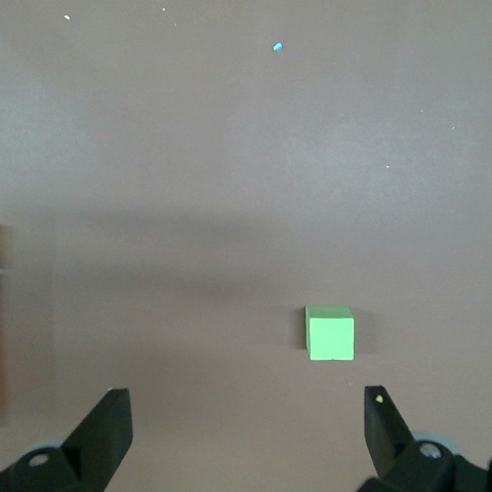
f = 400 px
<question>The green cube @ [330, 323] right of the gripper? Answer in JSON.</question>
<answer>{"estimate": true}</answer>
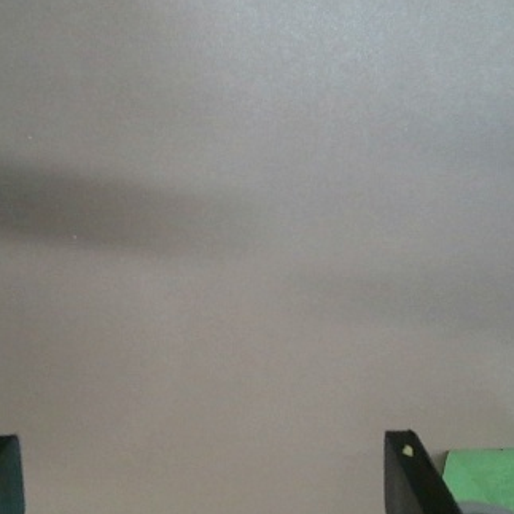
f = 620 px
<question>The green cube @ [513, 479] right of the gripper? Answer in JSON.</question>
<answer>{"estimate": true}</answer>
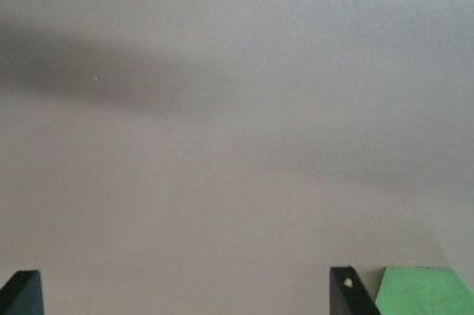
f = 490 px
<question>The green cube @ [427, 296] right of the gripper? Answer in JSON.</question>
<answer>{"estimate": true}</answer>
